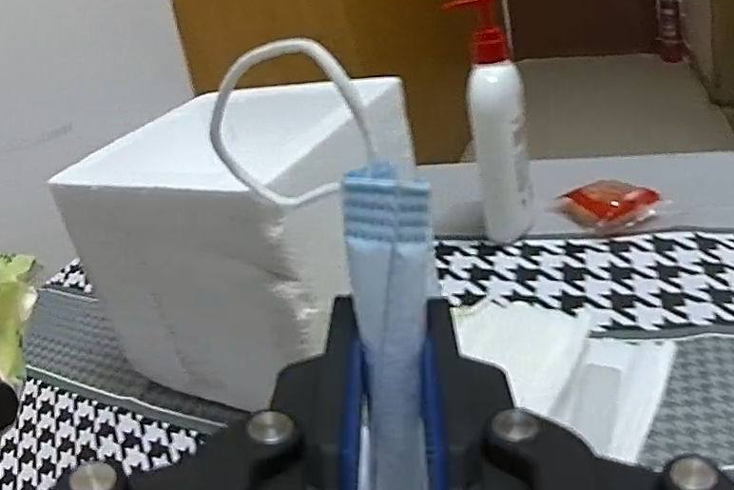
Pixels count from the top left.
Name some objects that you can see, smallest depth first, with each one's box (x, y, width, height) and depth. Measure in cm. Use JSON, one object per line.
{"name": "white foam box", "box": [49, 78, 366, 331], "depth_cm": 29.3}
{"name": "white tissue pack", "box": [454, 301, 222, 162], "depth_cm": 29.5}
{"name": "red snack packet", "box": [555, 180, 107, 55], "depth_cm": 45.7}

